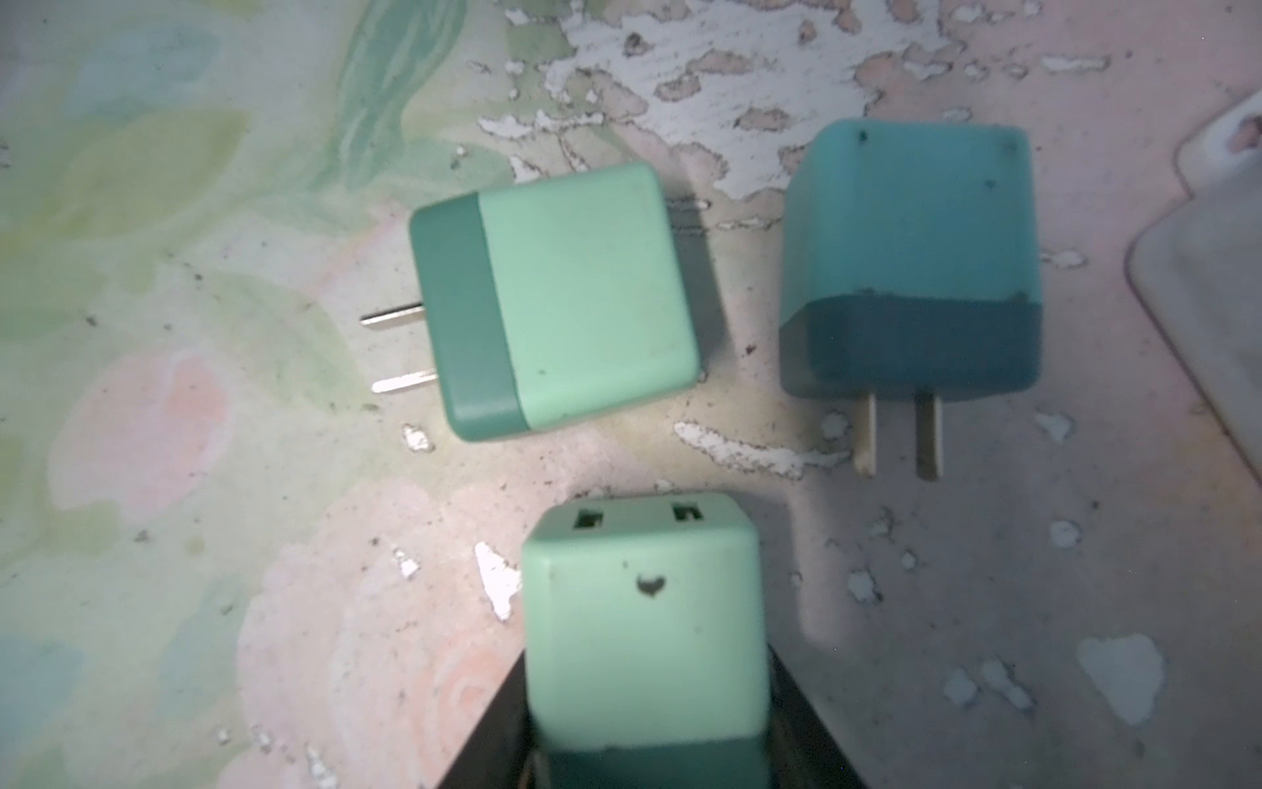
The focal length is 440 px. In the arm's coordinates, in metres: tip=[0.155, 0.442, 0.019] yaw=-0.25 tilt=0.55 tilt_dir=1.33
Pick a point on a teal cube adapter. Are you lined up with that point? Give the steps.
Teal cube adapter: at (554, 310)
Going straight down, the gripper lands at: (637, 654)
Gap right in the picture ≈ -0.014 m
Gap up in the picture ≈ 0.066 m
Picture right, in the arm's axes = (cos(yaw), sin(yaw)) = (cos(-0.25), sin(-0.25)) = (0.969, -0.247)
Picture up, in the arm's axes = (-sin(yaw), cos(yaw)) = (0.247, 0.969)
Move = gap right × picture right + gap up × picture up = -0.014 × (0.969, -0.247) + 0.066 × (0.247, 0.969) = (0.003, 0.067) m
Target = tip + move = (0.155, 0.442) + (0.003, 0.067) = (0.158, 0.509) m
Distance to move = √(0.003² + 0.067²) = 0.067 m
Lined up (within 0.02 m)? 0.067 ≥ 0.02, so no
